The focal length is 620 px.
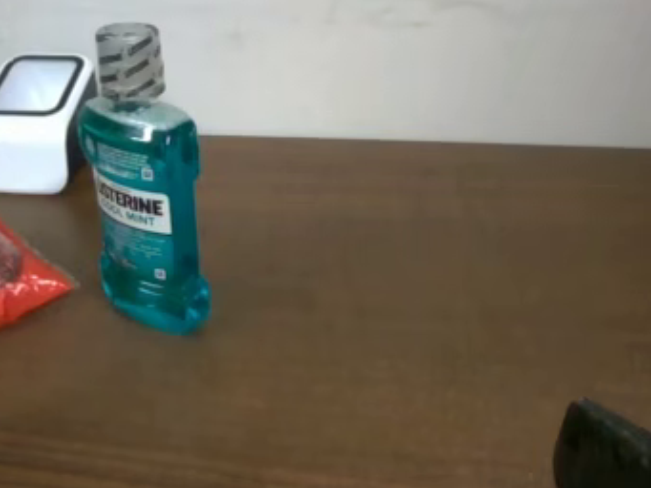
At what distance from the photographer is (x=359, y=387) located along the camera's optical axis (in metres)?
0.344

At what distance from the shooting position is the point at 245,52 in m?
0.585

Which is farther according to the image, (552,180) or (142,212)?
(552,180)

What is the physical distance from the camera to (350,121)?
2.042 feet

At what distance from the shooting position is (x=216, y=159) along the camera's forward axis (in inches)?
22.78

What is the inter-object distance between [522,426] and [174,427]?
0.175 metres

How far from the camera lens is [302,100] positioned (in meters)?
0.611

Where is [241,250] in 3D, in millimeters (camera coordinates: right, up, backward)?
(-62, -5, -450)

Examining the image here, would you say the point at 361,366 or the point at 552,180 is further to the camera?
the point at 552,180

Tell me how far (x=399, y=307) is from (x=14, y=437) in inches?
9.22

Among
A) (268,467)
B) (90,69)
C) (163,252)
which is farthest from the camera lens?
(90,69)

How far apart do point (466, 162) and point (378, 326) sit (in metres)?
0.261

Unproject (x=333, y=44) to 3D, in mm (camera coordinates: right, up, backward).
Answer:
(6, 189, -581)

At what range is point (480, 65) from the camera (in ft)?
1.942

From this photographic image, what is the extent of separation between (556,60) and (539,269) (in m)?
0.244

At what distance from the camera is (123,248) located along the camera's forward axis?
35.0 centimetres

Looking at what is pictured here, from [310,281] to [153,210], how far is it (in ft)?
0.445

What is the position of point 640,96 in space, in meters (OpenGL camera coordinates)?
(0.293, 0.140, -0.609)

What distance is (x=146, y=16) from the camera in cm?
56.6

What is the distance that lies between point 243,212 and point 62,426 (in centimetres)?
23.3

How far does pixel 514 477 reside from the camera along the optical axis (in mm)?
304

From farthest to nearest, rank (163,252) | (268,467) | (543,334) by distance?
(543,334), (163,252), (268,467)
